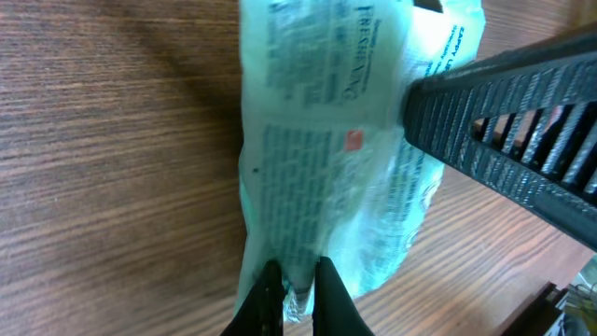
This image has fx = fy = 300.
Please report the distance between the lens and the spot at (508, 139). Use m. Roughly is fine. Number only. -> 0.07
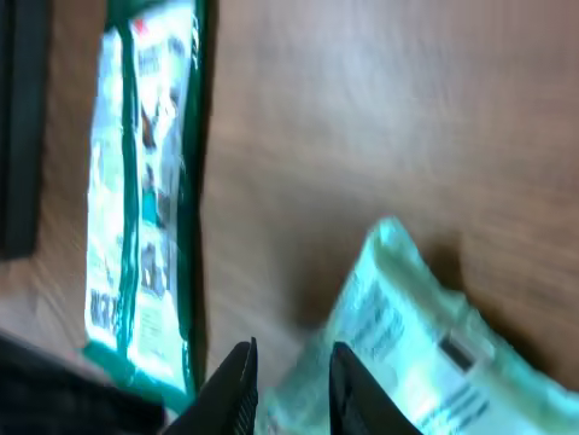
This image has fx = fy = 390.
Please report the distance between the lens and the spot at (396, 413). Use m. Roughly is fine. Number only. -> 0.06
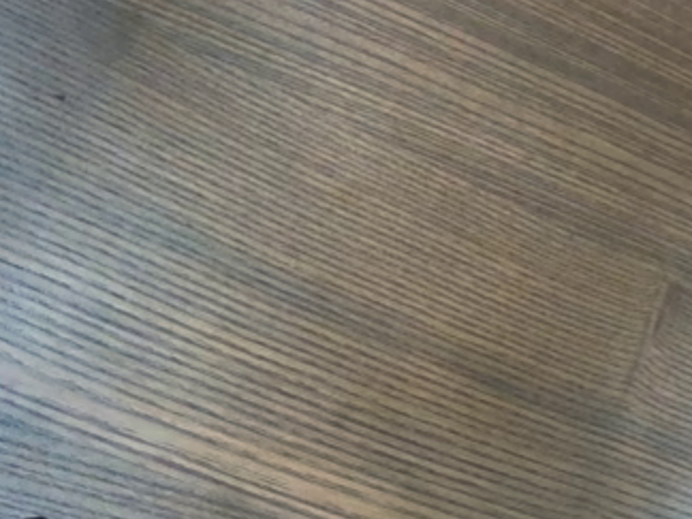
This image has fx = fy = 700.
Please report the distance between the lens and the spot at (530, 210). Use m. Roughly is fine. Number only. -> 0.20
